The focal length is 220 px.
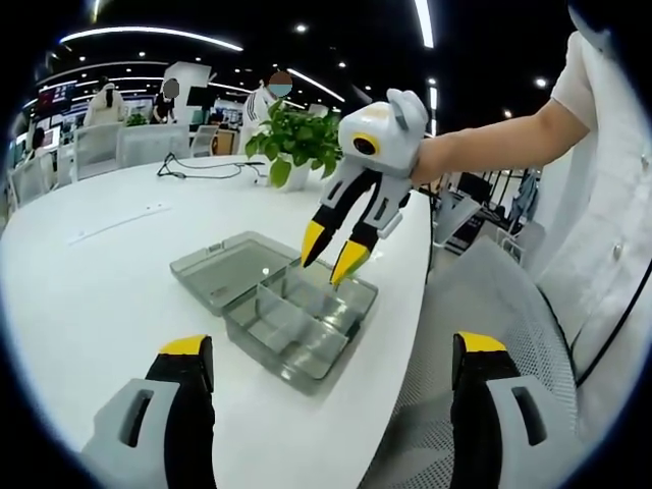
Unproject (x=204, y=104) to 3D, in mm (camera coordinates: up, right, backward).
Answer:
(2327, -2118, -2575)

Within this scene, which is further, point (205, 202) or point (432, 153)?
point (205, 202)

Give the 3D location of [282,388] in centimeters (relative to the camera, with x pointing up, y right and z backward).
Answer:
(-13.9, -4.6, -16.8)

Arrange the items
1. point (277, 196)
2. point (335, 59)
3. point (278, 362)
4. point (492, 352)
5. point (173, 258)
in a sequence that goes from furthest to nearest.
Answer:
point (335, 59) → point (277, 196) → point (173, 258) → point (278, 362) → point (492, 352)

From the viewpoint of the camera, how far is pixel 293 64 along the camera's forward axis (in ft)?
11.508

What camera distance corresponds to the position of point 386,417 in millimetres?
157

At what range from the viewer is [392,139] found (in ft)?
0.541

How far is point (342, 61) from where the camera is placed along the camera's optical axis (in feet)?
10.505

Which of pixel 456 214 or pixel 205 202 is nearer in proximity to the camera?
pixel 205 202

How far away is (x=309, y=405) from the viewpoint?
0.518 feet

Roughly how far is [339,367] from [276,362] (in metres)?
0.079

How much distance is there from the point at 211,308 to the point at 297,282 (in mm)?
134

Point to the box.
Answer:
[245,326]

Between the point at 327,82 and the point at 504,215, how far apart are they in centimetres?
469.9

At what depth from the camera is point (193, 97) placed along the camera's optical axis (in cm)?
231.3

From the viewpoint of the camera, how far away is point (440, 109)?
12.578ft

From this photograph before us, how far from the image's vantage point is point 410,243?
0.579 m

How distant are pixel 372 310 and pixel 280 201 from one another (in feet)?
1.423
